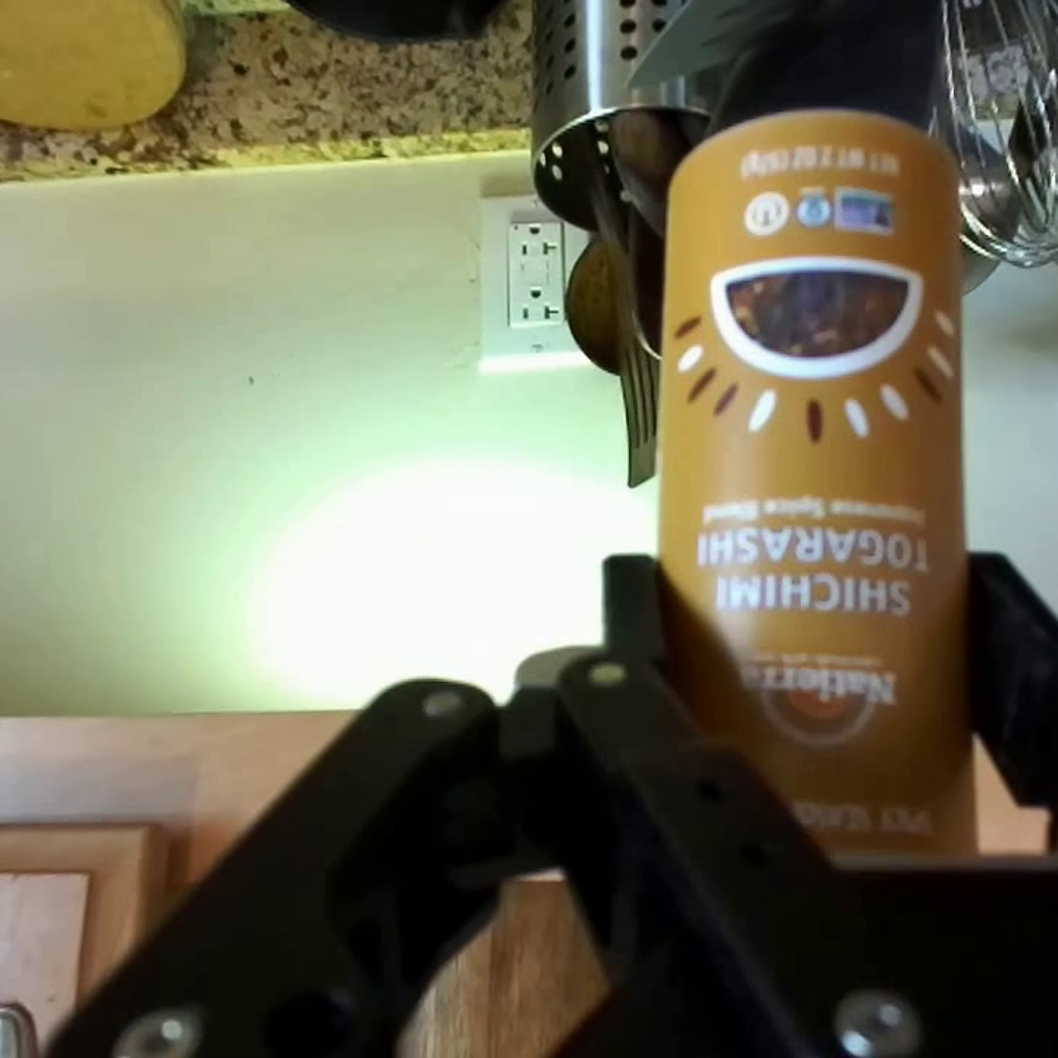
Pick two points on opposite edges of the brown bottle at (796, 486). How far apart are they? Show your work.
Actual size: about 4.4 cm
Endpoints: (658, 490), (963, 483)
Size in the image = sqrt((963 - 658)^2 + (490 - 483)^2) = 305 px
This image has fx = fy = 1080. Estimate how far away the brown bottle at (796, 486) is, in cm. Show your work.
Distance = focal length * actual size / size in the image = 1080 * 4.4 / 305 = 15.6 cm
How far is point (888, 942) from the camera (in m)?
0.08
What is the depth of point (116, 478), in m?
0.64
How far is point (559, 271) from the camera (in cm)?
63.8
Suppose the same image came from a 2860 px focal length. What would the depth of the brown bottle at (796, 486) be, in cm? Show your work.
Distance = focal length * actual size / size in the image = 2860 * 4.4 / 305 = 41.3 cm
